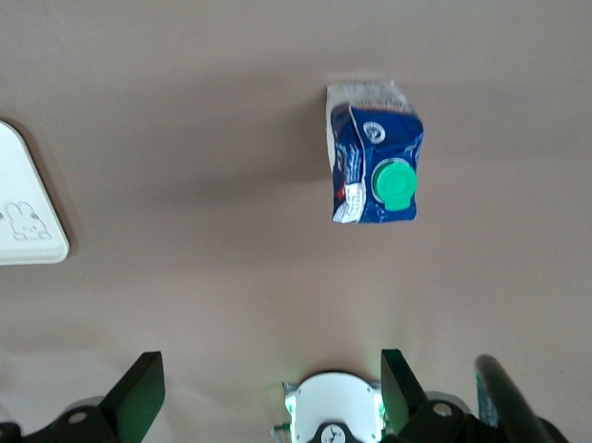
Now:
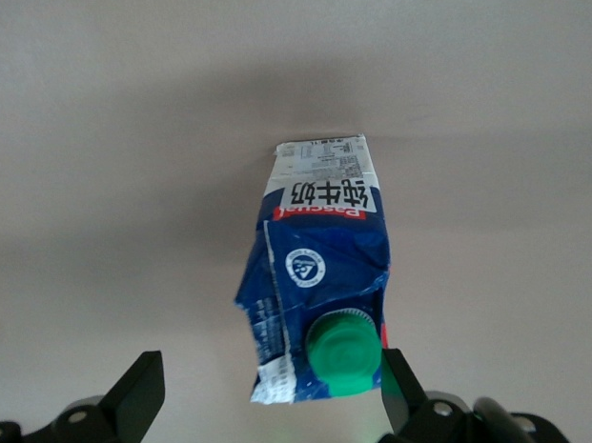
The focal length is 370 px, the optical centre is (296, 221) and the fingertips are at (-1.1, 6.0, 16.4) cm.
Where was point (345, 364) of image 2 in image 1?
[395, 188]
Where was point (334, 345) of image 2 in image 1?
[390, 176]
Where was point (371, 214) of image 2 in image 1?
[408, 113]
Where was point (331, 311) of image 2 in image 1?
[388, 158]
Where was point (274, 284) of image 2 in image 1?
[358, 135]
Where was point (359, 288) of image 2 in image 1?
[406, 143]
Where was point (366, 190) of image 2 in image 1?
[403, 103]
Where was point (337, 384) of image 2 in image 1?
[390, 201]
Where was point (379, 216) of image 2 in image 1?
[414, 114]
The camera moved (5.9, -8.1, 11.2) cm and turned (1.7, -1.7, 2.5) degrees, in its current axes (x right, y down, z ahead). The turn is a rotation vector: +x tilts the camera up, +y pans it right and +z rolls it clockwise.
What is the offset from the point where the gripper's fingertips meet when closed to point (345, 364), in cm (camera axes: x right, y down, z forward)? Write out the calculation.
In image 1: (395, 188)
Lens distortion: small
Corrected for the turn = (395, 188) rotated by (-1.7, 1.7, -2.5) degrees = (405, 194)
Disparity in y = 194 - 364 = -170 px
Pixels from centre = 194 - 221 = -27 px
Depth = (focal length × move down - pixels from centre × move ahead) / disparity = (370 × (-8.1) - (-27) × 11.2) / (-170) = (-2997 - (-302.4)) / (-170) = -2694.6 / (-170) = 15.9 cm
Right of the camera = (x - centre x) × depth / focal length = (345 - 296) × 15.9 / 370 = 2.1 cm
Down from the camera = (y - centre y) × depth / focal length = (364 - 221) × 15.9 / 370 = 6.1 cm
From the fingertips = (right, down, depth) - fingertips = (2.1, 6.1, 15.9) - (-1.1, 6.0, 16.4) = (3.2, 0.1, -0.5) cm
Between the fingers? maybe
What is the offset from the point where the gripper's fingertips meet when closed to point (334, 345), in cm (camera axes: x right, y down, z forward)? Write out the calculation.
In image 1: (390, 176)
Lens distortion: small
Corrected for the turn = (390, 176) rotated by (-1.7, 1.7, -2.5) degrees = (400, 182)
Disparity in y = 182 - 345 = -163 px
Pixels from centre = 182 - 221 = -39 px
Depth = (focal length × move down - pixels from centre × move ahead) / disparity = (370 × (-8.1) - (-39) × 11.2) / (-163) = (-2997 - (-436.8)) / (-163) = -2560.2 / (-163) = 15.7 cm
Right of the camera = (x - centre x) × depth / focal length = (334 - 296) × 15.7 / 370 = 1.6 cm
Down from the camera = (y - centre y) × depth / focal length = (345 - 221) × 15.7 / 370 = 5.3 cm
From the fingertips = (right, down, depth) - fingertips = (1.6, 5.3, 15.7) - (-1.1, 6.0, 16.4) = (2.7, -0.7, -0.7) cm
Between the fingers? maybe
